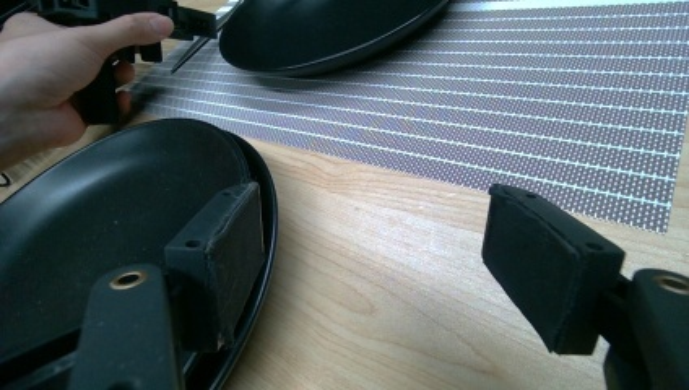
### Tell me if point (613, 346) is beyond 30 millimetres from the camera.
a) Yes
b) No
a)

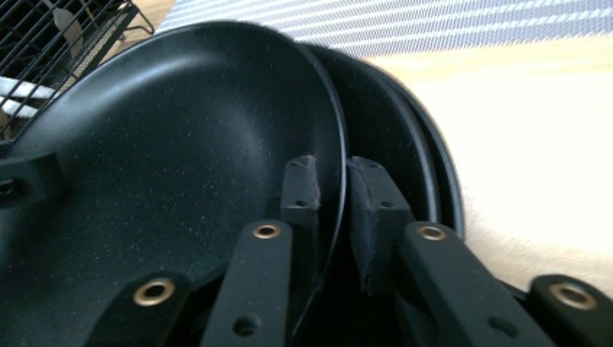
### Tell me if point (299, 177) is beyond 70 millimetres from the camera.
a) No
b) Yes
b)

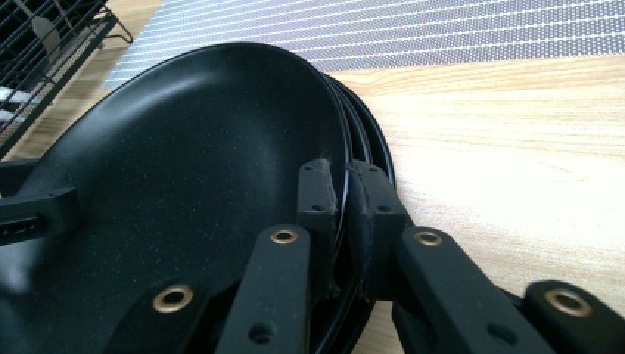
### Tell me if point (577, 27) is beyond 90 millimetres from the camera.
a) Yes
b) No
a)

